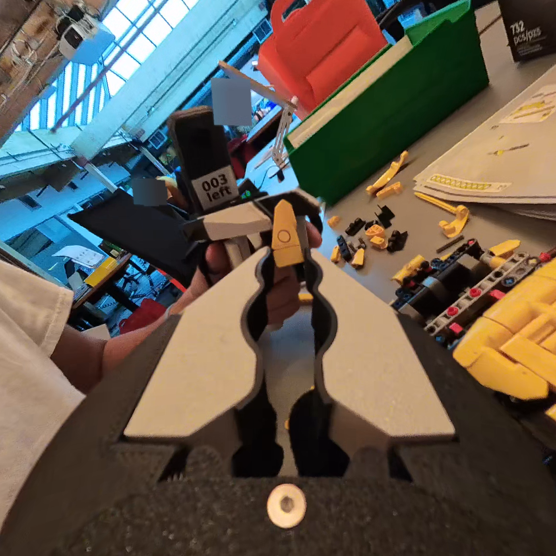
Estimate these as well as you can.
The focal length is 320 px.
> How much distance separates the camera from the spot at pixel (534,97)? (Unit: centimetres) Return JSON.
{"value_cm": 31.7}
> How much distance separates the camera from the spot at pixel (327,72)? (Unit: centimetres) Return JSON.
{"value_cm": 89.0}
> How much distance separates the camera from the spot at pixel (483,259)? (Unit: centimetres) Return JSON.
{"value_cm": 18.9}
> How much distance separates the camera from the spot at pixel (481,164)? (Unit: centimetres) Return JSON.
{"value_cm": 29.9}
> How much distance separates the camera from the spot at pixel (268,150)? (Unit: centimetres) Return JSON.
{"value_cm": 152.0}
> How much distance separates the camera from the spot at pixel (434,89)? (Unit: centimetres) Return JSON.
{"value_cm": 41.6}
